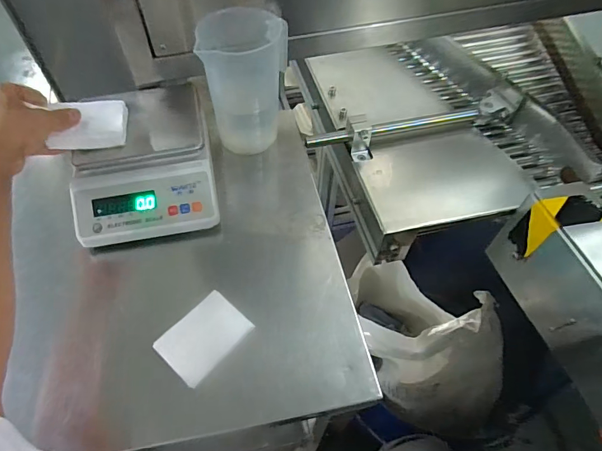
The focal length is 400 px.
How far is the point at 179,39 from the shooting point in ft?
1.930

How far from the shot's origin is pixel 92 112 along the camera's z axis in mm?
540

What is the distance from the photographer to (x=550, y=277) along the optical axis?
57.3 centimetres

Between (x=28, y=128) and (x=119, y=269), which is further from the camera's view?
(x=119, y=269)

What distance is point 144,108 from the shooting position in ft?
1.981

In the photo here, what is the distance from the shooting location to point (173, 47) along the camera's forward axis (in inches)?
23.33

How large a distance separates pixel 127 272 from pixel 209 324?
0.177m

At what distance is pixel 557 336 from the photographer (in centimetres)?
57.9

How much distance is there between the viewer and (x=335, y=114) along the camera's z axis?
0.742 metres

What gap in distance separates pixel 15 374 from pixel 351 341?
15.67 inches

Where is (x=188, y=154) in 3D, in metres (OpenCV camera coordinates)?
(-0.155, -0.096, 0.549)

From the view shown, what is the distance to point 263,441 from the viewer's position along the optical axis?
2.981 ft

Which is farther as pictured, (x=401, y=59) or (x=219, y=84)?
(x=401, y=59)

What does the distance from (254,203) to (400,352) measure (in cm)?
37.3

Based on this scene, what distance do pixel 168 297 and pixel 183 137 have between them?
236mm

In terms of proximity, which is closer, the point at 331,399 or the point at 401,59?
the point at 331,399

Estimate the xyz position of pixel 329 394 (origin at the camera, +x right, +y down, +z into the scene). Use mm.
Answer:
(31, 190, 436)

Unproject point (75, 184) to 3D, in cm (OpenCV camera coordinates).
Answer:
(-29.9, -5.3, 51.7)

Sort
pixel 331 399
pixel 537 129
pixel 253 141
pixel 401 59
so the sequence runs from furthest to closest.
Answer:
pixel 401 59 → pixel 537 129 → pixel 253 141 → pixel 331 399

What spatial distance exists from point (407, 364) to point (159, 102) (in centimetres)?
61.6

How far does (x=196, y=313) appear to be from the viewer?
1.552 feet

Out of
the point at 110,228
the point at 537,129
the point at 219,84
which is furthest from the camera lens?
the point at 537,129

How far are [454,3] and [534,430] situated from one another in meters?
1.126
